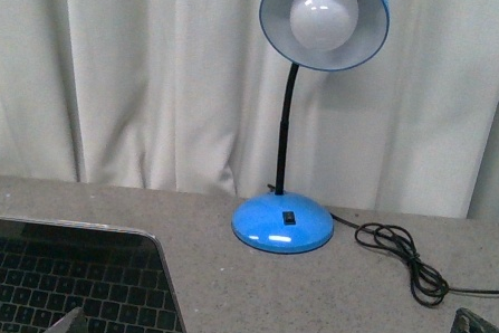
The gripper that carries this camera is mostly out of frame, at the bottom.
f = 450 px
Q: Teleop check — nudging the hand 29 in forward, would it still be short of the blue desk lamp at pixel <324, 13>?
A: No.
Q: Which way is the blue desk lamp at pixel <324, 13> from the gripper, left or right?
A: Right.
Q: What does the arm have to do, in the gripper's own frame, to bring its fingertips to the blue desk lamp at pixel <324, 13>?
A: 3.1 in right, 1.3 in up, 13.6 in forward.
